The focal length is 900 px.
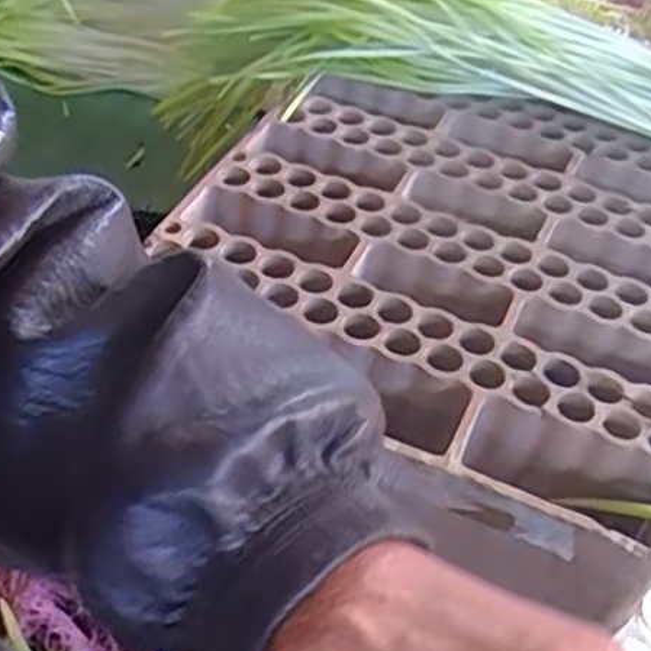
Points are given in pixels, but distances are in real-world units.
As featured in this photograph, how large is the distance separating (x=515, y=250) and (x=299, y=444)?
367 millimetres

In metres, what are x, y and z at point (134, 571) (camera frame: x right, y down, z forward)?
(-0.046, 0.059, 0.219)

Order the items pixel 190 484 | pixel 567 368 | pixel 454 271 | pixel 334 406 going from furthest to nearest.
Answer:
1. pixel 454 271
2. pixel 567 368
3. pixel 334 406
4. pixel 190 484

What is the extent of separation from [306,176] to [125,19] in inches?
20.53

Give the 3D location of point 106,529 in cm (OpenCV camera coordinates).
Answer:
(-5.3, 4.9, 21.8)

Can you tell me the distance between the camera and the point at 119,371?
235 mm

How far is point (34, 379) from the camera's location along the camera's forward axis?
0.24m

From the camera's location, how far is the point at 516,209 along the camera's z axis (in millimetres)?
599

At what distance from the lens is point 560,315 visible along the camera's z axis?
53.8 cm

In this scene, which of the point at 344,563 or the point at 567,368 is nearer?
the point at 344,563

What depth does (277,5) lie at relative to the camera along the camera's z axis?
0.69m

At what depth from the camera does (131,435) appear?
0.22 metres

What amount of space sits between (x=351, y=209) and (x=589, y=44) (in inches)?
9.37

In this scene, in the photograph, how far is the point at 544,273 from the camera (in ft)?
1.81

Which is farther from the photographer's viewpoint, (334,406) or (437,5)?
(437,5)

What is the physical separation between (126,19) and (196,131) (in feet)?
1.15

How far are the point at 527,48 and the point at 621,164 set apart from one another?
110 mm

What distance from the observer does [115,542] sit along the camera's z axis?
217 mm

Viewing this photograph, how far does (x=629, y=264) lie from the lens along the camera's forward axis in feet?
1.92

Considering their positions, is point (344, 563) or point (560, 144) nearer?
point (344, 563)

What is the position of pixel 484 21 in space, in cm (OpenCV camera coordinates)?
(11.7, -22.3, 65.2)

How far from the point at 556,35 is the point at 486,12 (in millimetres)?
54

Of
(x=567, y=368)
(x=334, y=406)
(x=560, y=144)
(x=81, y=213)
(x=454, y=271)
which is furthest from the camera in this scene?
(x=560, y=144)
